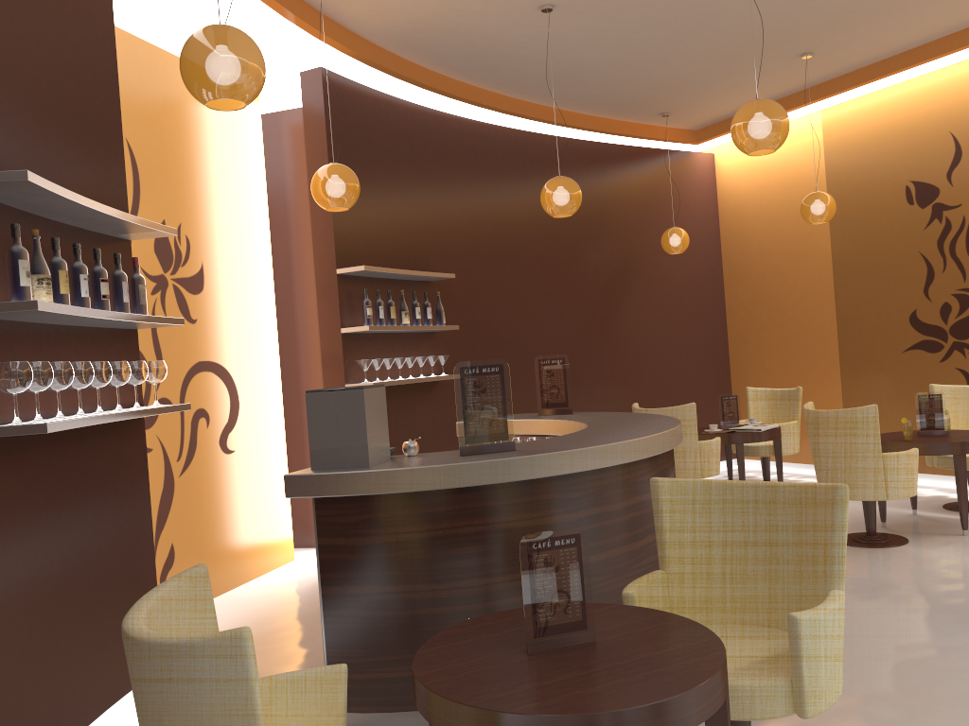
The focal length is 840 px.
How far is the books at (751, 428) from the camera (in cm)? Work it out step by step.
Opposite edges: (724, 428), (778, 428)
True span ≈ 50.1 cm
Span in the image = 778 - 724 = 54 px
Distance from the camera = focal length * true span / span in the image = 840 * 50.1 / 54 = 779.3 cm
